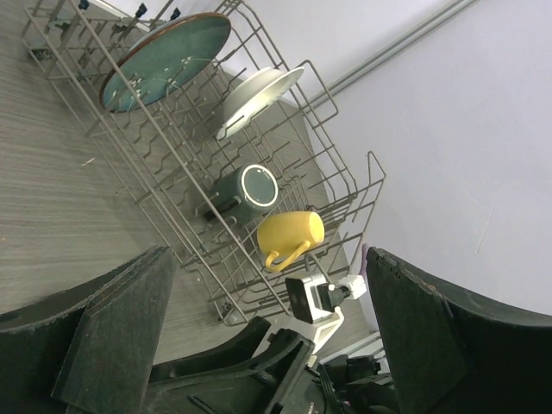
Query: Say whether the yellow mug is left of the gripper. Reply YES or NO.
Result: NO
Query: Say whether the teal plate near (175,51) is left of the gripper. Reply YES or NO.
Result: YES
Query: please estimate depth for the teal plate
In centimetres, please.
Result: From where the picture was taken, the teal plate is about 48.4 centimetres away.
Query: What forward distance along the gripper's pointing direction separates the fingertips from the yellow mug in centimetres?
Result: In the gripper's forward direction, the gap from the tips to the yellow mug measures 25.7 centimetres.
